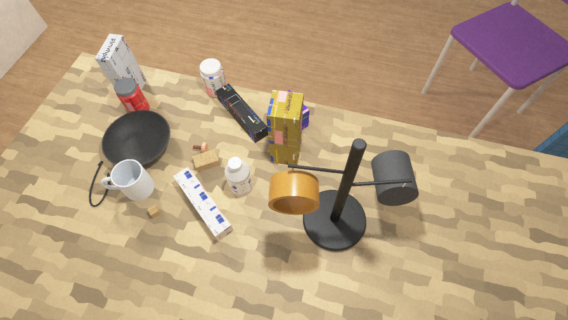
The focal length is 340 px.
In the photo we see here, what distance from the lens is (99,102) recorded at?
1.006 metres

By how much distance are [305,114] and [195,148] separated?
0.998 feet

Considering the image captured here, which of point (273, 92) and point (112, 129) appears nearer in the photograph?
point (273, 92)

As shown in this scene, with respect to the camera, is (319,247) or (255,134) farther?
(255,134)

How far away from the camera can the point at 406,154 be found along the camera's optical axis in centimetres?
70.1

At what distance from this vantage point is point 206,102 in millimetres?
1000

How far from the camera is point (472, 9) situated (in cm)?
240.3

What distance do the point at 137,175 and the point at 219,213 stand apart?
25.8 centimetres

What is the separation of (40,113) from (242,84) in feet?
4.097

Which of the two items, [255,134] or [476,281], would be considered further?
[255,134]

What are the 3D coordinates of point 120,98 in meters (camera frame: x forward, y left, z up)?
(0.901, 0.428, 0.162)

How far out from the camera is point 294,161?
87.3 centimetres

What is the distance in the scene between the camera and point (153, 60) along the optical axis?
2.213m

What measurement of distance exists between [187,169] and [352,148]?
0.476 meters

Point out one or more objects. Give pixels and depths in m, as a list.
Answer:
- bolt (201, 147): 0.894 m
- box (242, 113): 0.928 m
- mug (128, 176): 0.864 m
- bottle (239, 177): 0.774 m

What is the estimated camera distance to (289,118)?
716 millimetres

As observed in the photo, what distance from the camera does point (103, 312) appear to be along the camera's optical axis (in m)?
0.731

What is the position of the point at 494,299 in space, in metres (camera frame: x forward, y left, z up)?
(0.731, -0.449, -0.296)
